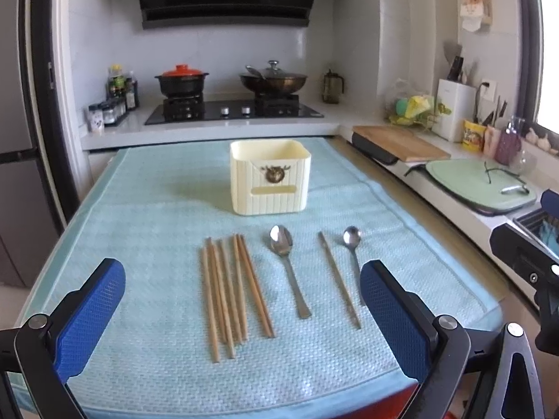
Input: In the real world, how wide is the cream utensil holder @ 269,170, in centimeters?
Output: 15.7 centimeters
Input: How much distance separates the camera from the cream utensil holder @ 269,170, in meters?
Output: 0.539 meters
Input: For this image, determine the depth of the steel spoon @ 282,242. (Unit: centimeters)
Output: 47.7 centimeters
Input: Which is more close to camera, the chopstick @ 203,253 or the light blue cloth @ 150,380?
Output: The light blue cloth
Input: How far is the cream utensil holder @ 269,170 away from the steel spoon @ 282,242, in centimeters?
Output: 14.2 centimeters
